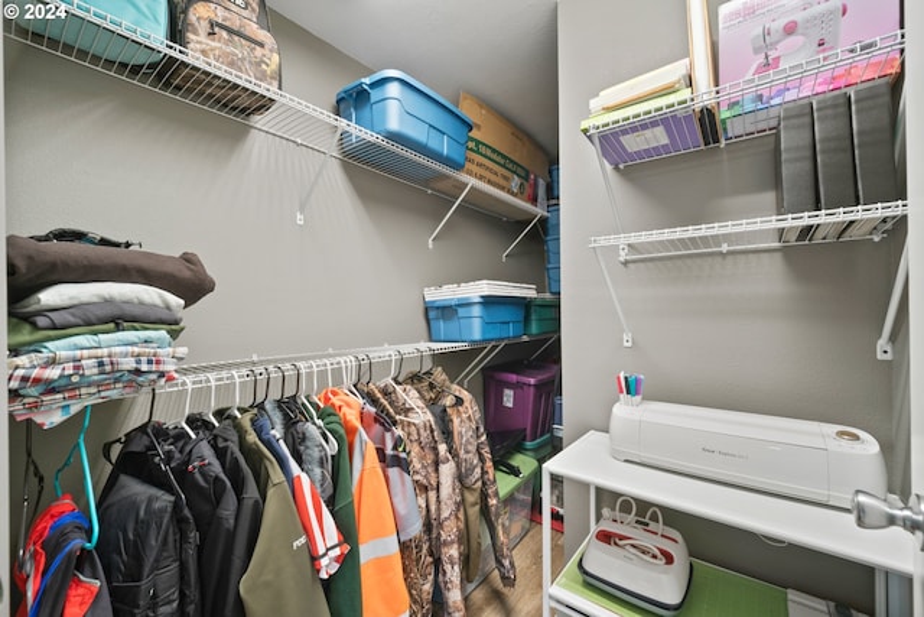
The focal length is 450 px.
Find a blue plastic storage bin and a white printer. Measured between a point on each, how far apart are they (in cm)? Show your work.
Blue plastic storage bin: at (403, 117), depth ≈ 134.1 cm
White printer: at (751, 450), depth ≈ 89.5 cm
Difference across the image ≈ 114.2 cm
Depth difference = 134.1 - 89.5 = 44.6 cm
Straight-line distance = √(difference across the image² + depth difference²) = √(114.2² + 44.6²) = 122.6 cm
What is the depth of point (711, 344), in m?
1.116
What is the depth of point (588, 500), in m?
1.276
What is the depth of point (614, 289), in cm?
124.4
